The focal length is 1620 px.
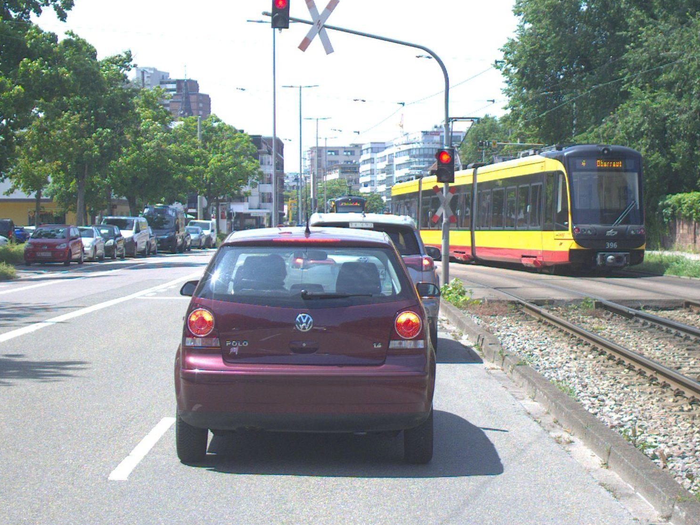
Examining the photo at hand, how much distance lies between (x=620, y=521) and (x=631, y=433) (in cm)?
359

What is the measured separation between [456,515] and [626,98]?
230 ft

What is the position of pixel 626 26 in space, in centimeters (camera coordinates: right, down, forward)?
(1315, -1119, 7710)

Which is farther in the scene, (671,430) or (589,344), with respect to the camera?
(589,344)

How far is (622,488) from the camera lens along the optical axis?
31.6 ft

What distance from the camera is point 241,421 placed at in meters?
9.57

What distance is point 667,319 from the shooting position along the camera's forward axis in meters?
24.4

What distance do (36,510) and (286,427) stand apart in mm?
1680

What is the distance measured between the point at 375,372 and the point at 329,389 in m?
0.29

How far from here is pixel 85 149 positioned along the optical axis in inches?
2670

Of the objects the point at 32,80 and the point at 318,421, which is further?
the point at 32,80

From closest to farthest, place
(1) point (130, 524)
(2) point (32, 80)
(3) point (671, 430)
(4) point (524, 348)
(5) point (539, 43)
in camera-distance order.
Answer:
(1) point (130, 524)
(3) point (671, 430)
(4) point (524, 348)
(2) point (32, 80)
(5) point (539, 43)

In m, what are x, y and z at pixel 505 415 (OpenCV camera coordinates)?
(1.25, 1.22, 13.07)

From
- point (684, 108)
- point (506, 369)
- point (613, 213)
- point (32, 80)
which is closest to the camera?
point (506, 369)

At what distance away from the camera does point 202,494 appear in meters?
9.05

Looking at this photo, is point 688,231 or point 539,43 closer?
point 688,231

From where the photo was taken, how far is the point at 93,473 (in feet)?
31.8

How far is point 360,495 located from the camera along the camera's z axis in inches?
358

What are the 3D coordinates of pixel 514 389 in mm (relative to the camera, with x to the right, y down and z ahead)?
(1555, 1188, 15296)

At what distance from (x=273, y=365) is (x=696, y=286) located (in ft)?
87.6

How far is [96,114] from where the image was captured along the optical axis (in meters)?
68.9

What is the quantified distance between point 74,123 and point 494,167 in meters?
22.2

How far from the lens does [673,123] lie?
237 ft
